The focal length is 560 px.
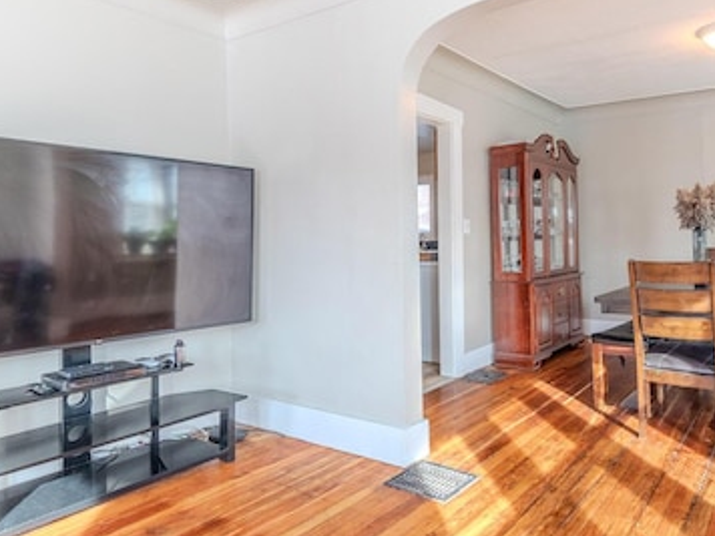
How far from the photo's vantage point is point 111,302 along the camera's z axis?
280cm

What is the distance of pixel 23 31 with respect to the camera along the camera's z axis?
2.82m

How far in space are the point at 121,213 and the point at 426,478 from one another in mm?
1855

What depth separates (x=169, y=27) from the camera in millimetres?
3289

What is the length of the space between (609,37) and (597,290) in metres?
3.02

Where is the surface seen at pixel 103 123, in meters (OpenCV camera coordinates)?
(-1.22, -0.73, 3.06)

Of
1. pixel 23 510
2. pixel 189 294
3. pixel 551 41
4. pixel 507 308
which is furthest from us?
pixel 507 308

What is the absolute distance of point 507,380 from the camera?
13.5 ft

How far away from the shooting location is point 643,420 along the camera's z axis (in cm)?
275

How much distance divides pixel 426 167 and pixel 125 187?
320cm

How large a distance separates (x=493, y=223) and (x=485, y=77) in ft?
4.09

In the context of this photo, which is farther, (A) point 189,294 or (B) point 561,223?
(B) point 561,223

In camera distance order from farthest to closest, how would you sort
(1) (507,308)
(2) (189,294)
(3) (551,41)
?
(1) (507,308), (3) (551,41), (2) (189,294)

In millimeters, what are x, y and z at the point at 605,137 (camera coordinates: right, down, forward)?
(2660, -1402, 5483)

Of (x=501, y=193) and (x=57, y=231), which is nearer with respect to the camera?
(x=57, y=231)

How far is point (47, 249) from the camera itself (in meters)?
2.61

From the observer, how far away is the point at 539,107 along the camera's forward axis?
5301mm

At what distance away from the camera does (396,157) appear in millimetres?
2695

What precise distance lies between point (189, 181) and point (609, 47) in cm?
292

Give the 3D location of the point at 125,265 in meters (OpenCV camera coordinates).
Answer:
(-1.02, -0.02, 2.83)

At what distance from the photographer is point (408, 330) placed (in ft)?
9.07

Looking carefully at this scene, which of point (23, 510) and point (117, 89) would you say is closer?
point (23, 510)

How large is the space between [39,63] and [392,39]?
1617 mm
